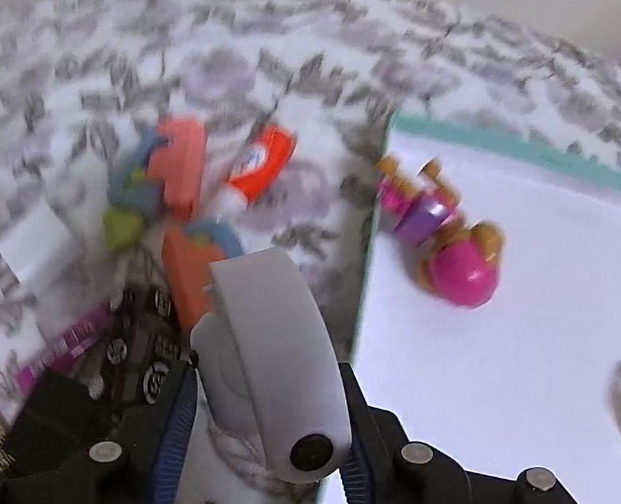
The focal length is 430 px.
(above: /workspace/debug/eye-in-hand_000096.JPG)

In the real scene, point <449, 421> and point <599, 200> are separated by 19 cm, point to point.
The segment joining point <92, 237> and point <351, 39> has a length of 26 cm.
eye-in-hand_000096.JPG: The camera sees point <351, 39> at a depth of 33 cm.
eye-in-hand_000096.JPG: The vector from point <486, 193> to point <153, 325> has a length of 21 cm.
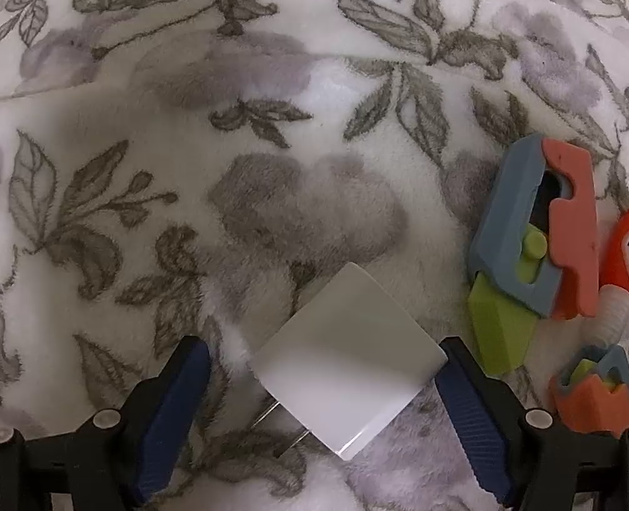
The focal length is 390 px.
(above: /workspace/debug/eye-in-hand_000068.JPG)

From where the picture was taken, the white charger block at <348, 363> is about 10 cm away.
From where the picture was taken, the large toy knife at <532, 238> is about 12 cm away.
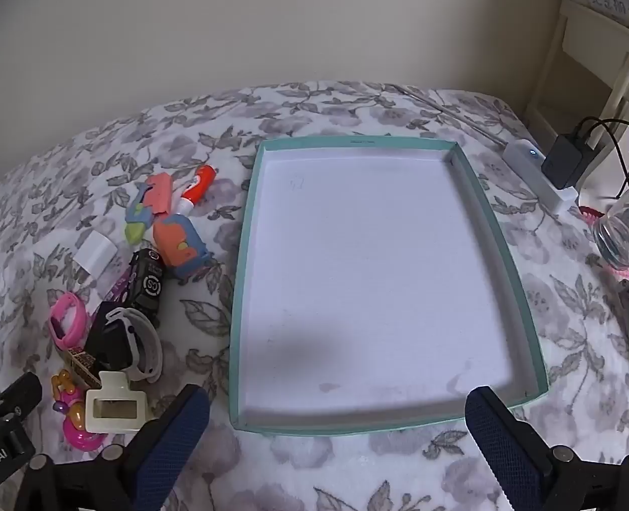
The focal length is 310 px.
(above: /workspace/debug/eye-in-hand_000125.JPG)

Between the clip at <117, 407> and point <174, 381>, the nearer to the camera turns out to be the clip at <117, 407>.
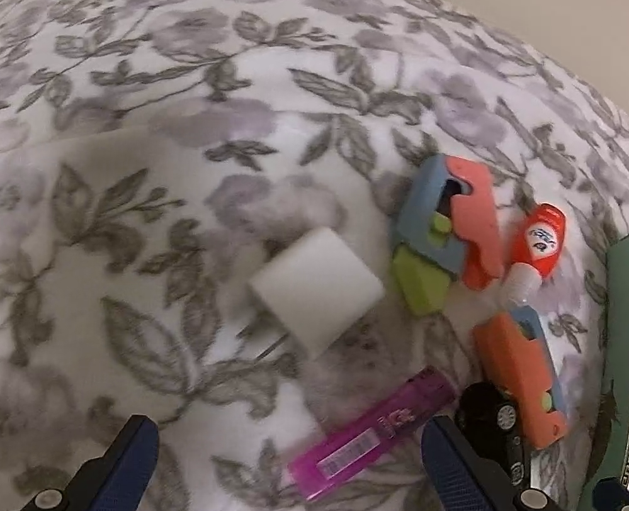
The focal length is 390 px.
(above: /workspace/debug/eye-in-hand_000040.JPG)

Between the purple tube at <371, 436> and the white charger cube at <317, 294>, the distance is 6 cm.
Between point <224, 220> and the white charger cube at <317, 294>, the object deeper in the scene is point <224, 220>.
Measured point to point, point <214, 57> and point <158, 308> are 18 cm apart.
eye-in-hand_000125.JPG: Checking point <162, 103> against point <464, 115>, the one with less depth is point <464, 115>.
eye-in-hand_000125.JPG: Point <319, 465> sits 18 cm from the camera.
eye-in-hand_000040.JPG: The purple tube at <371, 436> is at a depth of 15 cm.
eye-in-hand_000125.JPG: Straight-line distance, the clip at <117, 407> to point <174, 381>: 5 cm.
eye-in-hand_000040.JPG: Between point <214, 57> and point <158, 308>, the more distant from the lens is point <214, 57>.
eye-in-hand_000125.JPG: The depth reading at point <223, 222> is 31 cm.
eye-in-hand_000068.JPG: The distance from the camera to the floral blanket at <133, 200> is 13 cm.
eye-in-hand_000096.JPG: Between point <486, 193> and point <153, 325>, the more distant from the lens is point <486, 193>.
